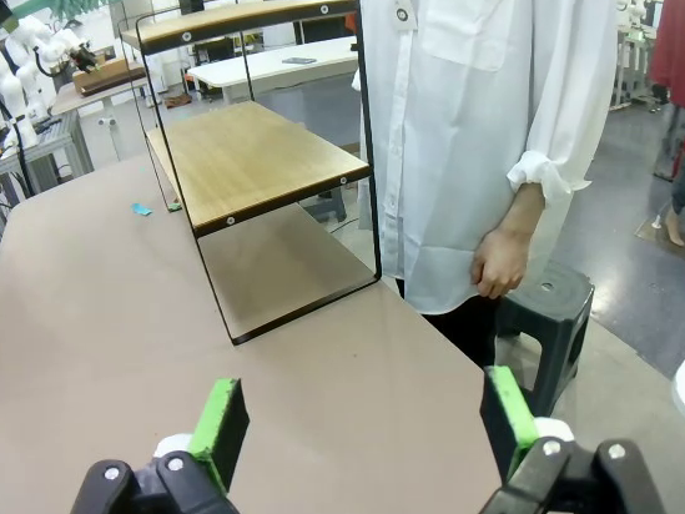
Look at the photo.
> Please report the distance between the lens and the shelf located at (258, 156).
0.541 m
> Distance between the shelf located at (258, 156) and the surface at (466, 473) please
0.423 m
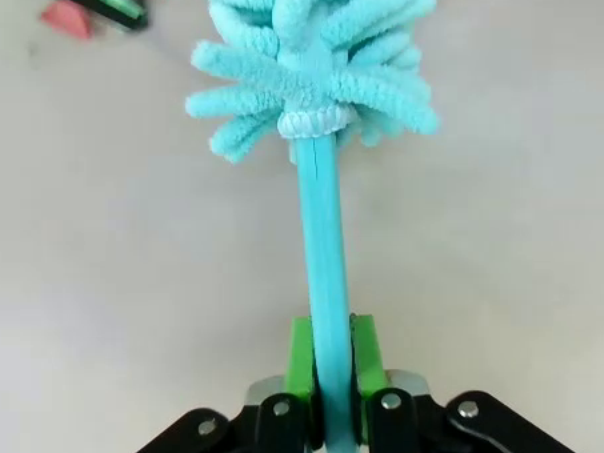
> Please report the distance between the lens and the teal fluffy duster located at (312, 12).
0.098 m
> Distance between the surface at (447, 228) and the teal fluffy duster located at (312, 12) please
0.168 m
